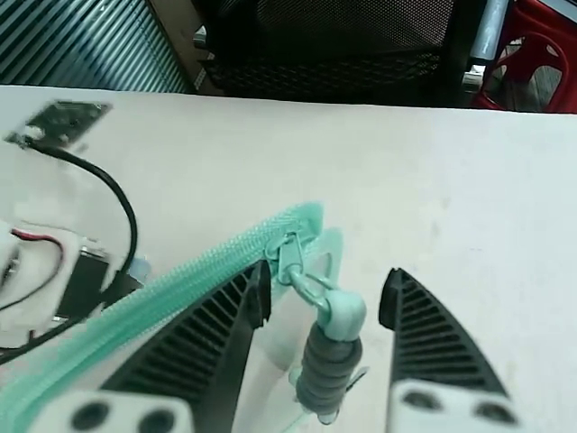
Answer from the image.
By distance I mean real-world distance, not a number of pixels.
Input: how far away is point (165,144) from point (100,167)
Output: About 6.7 cm, straight-line.
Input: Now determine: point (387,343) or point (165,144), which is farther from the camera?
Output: Point (165,144) is the more distant one.
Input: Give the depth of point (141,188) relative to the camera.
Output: Roughly 39.0 cm.
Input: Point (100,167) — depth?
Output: The depth is 40.7 cm.
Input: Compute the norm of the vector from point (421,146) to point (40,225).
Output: Estimated: 36.4 cm.
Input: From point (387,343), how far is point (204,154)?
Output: 24.4 cm
